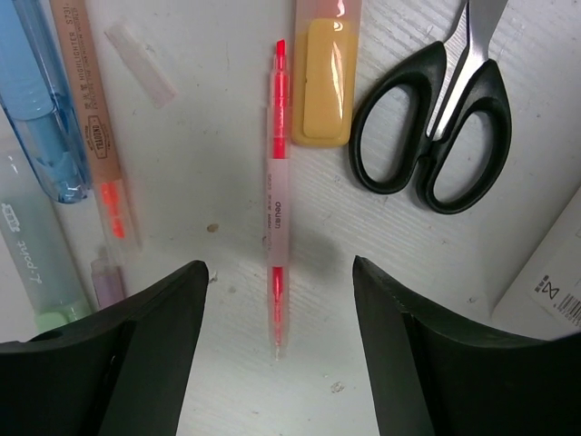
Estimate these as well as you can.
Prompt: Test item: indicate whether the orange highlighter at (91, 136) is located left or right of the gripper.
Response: left

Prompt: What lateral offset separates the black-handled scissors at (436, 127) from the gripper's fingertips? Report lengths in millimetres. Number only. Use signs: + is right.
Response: 63

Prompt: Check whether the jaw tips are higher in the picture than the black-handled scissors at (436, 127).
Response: no

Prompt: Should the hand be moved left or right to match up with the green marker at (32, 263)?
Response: left

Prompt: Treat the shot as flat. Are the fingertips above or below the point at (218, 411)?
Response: above

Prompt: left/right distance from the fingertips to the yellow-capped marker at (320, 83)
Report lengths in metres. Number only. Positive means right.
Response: 0.016

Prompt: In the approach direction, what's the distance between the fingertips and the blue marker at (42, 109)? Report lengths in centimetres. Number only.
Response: 4.3

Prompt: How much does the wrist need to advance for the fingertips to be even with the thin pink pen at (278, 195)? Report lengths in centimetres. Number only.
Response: 2.4

